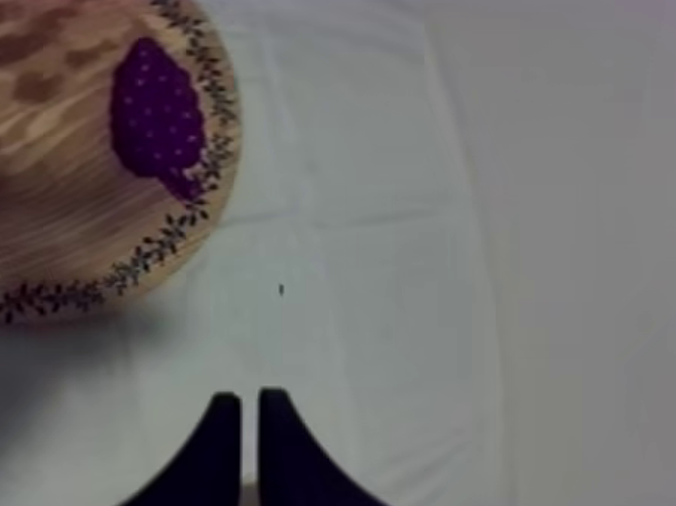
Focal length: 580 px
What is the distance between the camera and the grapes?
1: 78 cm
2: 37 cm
2
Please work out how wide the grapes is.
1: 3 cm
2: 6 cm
2
